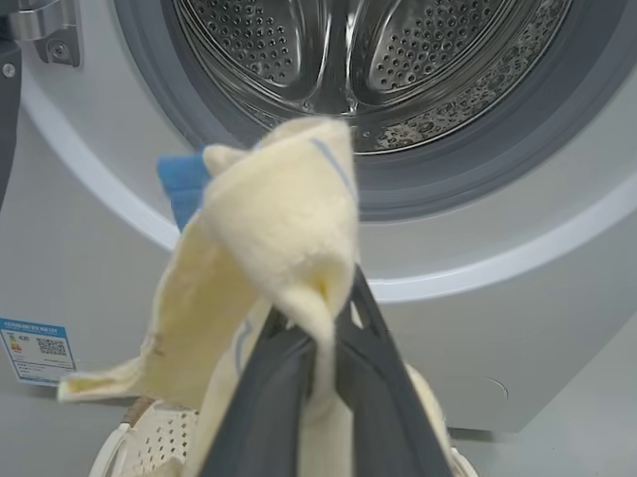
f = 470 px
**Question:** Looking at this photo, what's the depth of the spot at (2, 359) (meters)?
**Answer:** 0.534

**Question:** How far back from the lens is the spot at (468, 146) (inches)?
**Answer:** 13.7

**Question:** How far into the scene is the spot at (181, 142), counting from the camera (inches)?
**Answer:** 12.6

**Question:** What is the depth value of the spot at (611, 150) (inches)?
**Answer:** 12.7

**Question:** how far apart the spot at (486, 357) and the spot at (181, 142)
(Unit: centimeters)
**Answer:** 34.1

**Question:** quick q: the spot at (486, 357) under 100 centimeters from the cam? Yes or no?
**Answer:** Yes.

